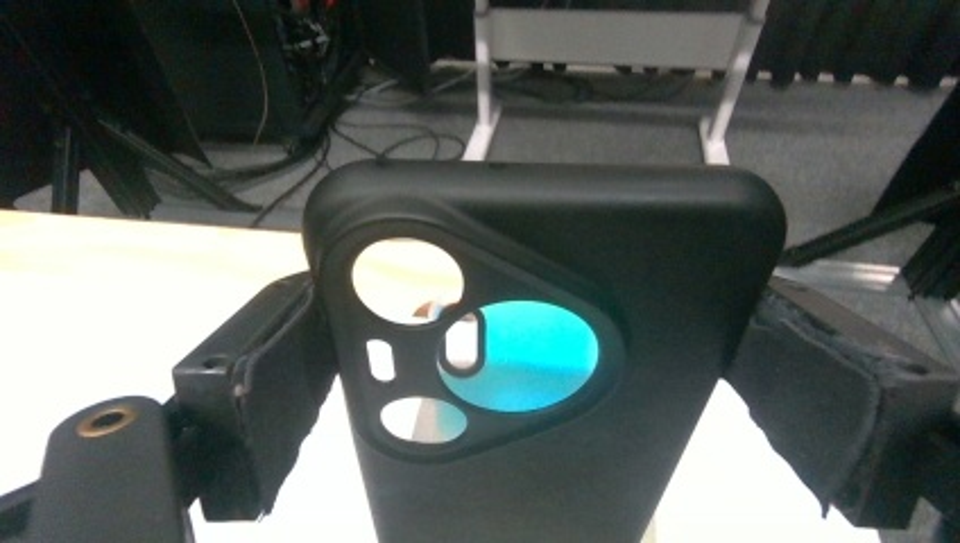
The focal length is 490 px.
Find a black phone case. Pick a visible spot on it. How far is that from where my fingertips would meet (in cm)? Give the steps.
Where the fingertips would meet: pixel (517, 299), depth ≈ 11.2 cm
Black phone case: pixel (637, 245), depth ≈ 7.7 cm
Ahead = object depth - fingertip depth = 7.7 - 11.2 = -3.5 cm
Right of the fingertips ≈ 1.6 cm
Down from the fingertips ≈ -1.0 cm
Straight-line distance = √(ahead² + right² + down²) = √((-3.5)² + 1.6² + (-1.0)²) = 4.0 cm
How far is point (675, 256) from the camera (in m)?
0.078
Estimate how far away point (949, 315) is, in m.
1.139
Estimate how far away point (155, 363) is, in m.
0.334
